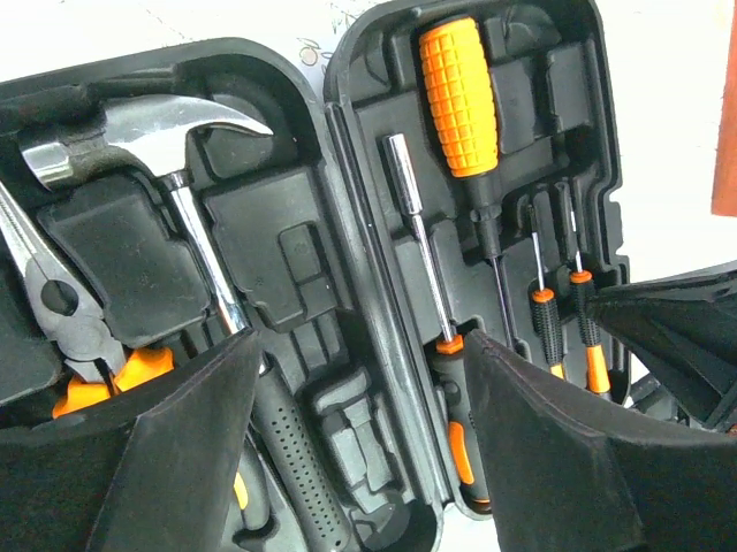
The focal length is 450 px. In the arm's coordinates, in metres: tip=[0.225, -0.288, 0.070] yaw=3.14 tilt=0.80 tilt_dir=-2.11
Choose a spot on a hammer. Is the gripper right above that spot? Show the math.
Hammer: at (142, 131)
Where the gripper would land: (319, 311)
Error right in the image ≈ -0.059 m
Error up in the image ≈ 0.066 m
Image right, in the arm's axes = (cos(yaw), sin(yaw)) = (cos(3.14), sin(3.14)) = (-1.000, 0.002)
Image up, in the arm's axes = (-sin(yaw), cos(yaw)) = (-0.002, -1.000)
Move = error right × image right + error up × image up = -0.059 × (-1.000, 0.002) + 0.066 × (-0.002, -1.000) = (0.059, -0.066) m
Target = tip + move = (0.225, -0.288) + (0.059, -0.066) = (0.284, -0.354) m
Distance to move = √(0.059² + (-0.066)²) = 0.089 m
Lined up (within 0.02 m)? 0.089 ≥ 0.02, so no
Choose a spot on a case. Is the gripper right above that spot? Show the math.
Case: at (318, 250)
Where the gripper would land: (319, 311)
Error right in the image ≈ -0.001 m
Error up in the image ≈ 0.025 m
Image right, in the arm's axes = (cos(yaw), sin(yaw)) = (cos(3.14), sin(3.14)) = (-1.000, 0.002)
Image up, in the arm's axes = (-sin(yaw), cos(yaw)) = (-0.002, -1.000)
Move = error right × image right + error up × image up = -0.001 × (-1.000, 0.002) + 0.025 × (-0.002, -1.000) = (0.001, -0.025) m
Target = tip + move = (0.225, -0.288) + (0.001, -0.025) = (0.226, -0.313) m
Distance to move = √(0.001² + (-0.025)²) = 0.025 m
Lined up (within 0.02 m)? 0.025 ≥ 0.02, so no
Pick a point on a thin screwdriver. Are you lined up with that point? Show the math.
Thin screwdriver: at (582, 278)
Where the gripper would land: (319, 311)
Error right in the image ≈ 0.152 m
Error up in the image ≈ 0.000 m
Image right, in the arm's axes = (cos(yaw), sin(yaw)) = (cos(3.14), sin(3.14)) = (-1.000, 0.002)
Image up, in the arm's axes = (-sin(yaw), cos(yaw)) = (-0.002, -1.000)
Move = error right × image right + error up × image up = 0.152 × (-1.000, 0.002) + 0.000 × (-0.002, -1.000) = (-0.152, 0.000) m
Target = tip + move = (0.225, -0.288) + (-0.152, 0.000) = (0.073, -0.288) m
Distance to move = √((-0.152)² + 0.000²) = 0.152 m
Lined up (within 0.02 m)? 0.152 ≥ 0.02, so no
